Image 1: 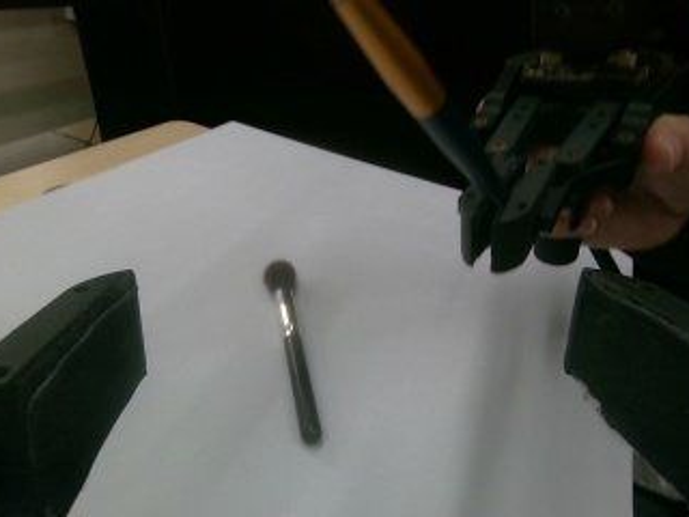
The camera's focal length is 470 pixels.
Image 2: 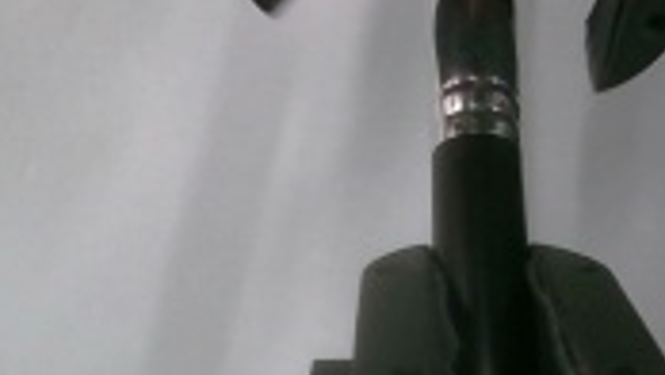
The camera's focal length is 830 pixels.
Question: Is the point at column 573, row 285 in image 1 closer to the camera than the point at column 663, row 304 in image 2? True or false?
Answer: false

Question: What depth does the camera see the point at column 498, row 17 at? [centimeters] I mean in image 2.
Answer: around 10.7 centimeters

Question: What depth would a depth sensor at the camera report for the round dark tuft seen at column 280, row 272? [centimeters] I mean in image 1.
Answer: around 34.3 centimeters

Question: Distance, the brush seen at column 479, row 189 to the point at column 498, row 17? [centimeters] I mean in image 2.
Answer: around 2.7 centimeters

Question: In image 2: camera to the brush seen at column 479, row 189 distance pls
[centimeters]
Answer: around 9.2 centimeters

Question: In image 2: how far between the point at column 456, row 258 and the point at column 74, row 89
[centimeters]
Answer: around 12.6 centimeters

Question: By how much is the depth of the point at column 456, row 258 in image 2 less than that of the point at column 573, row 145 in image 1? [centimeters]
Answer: 8.8 centimeters

